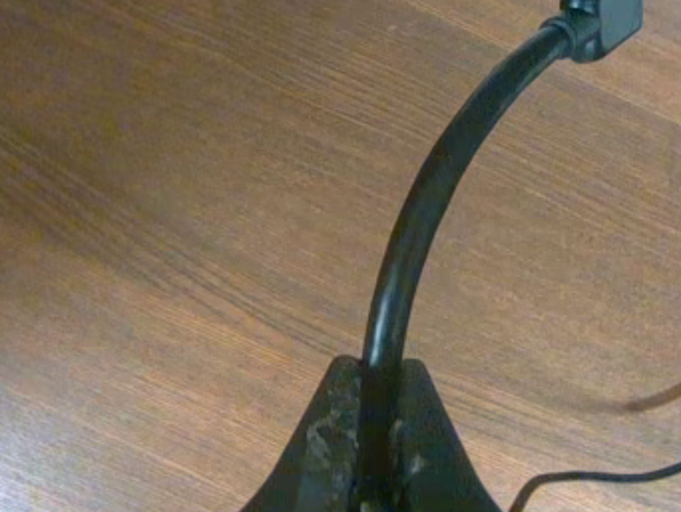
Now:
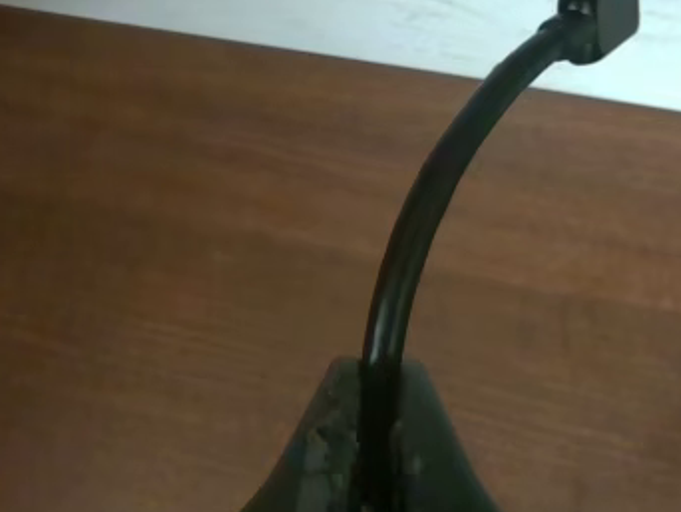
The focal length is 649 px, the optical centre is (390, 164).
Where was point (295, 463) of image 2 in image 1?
on the gripper
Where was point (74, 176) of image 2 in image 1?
out of view
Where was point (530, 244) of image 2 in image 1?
[657, 78]
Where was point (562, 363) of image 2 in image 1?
[664, 176]
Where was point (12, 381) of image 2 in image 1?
[202, 89]
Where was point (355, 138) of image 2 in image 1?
out of view
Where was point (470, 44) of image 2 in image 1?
out of view
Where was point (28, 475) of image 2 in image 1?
[212, 166]
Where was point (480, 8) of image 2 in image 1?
out of view
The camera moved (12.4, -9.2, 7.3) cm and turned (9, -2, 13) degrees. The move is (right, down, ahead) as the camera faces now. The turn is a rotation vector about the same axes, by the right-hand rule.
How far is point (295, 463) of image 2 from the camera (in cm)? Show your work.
Same point in image 1: it moves with the camera, so can't triangulate
Depth ≈ 6.6 cm
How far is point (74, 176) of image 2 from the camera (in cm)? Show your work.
Same point in image 1: out of view, so can't triangulate
Depth ≈ 48.0 cm
